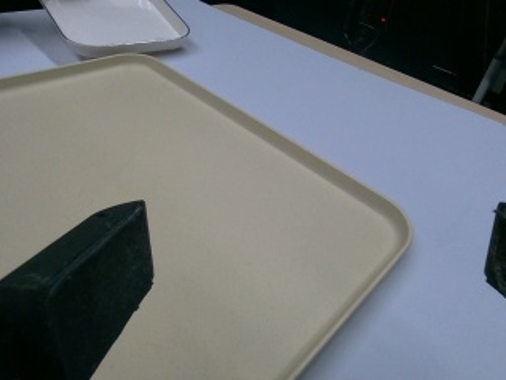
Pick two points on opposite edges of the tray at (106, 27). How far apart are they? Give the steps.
Physical size ≈ 17.1 cm
Edge pixels: (59, 28), (189, 28)
Apparent size = 189 − 59 = 130 px
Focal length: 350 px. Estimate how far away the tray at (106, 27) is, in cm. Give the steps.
Distance = focal length × physical size / apparent size = 350 × 17.1 / 130 = 46.0 cm
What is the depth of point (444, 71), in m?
1.783
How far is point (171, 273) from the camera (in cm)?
20.6
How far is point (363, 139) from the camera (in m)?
0.348
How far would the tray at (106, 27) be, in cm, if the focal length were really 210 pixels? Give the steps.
Distance = focal length × physical size / apparent size = 210 × 17.1 / 130 = 27.6 cm
